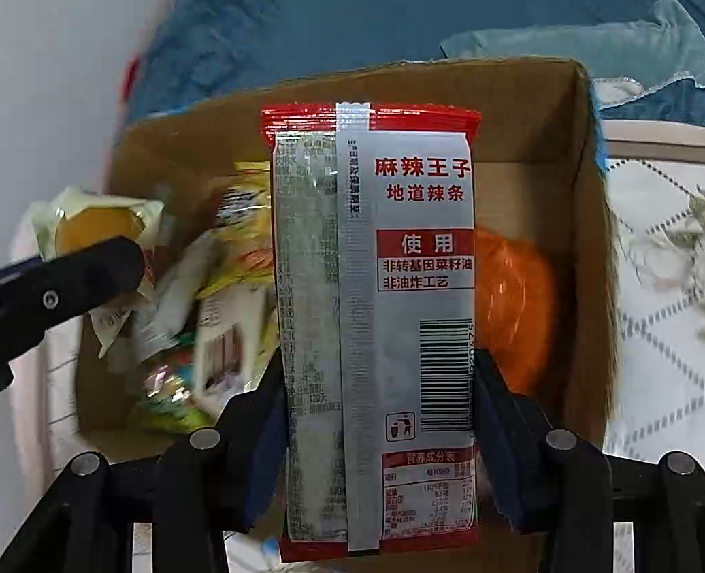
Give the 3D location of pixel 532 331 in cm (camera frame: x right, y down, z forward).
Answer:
(9.2, 2.5, 20.3)

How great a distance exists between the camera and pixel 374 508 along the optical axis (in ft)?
0.342

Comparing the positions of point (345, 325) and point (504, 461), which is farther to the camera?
point (345, 325)

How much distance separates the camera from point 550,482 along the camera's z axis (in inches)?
2.71

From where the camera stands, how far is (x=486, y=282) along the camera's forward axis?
202mm

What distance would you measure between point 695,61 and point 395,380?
26.00 inches

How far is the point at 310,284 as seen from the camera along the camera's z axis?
10.6 centimetres

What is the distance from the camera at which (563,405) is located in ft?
0.699

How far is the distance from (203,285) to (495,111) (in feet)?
0.754

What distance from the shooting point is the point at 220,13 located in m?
0.832

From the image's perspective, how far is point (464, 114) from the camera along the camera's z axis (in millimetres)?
107

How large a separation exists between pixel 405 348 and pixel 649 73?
1.966 ft

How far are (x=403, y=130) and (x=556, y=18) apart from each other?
74.4 cm

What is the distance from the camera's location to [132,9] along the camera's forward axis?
801 mm

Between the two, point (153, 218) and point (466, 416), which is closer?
point (466, 416)

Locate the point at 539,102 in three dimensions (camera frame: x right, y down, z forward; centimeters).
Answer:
(9.6, -9.4, 18.7)

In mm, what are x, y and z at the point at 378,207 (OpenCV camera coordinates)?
(7, -20, 106)

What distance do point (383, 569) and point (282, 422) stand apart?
257 mm

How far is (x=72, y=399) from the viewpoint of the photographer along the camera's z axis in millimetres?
266

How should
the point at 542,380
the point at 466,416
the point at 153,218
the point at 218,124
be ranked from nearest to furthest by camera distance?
the point at 466,416 < the point at 153,218 < the point at 542,380 < the point at 218,124

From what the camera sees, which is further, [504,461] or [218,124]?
[218,124]

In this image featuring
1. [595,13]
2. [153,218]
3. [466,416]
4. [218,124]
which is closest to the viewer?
[466,416]

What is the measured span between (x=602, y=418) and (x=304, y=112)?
152 mm
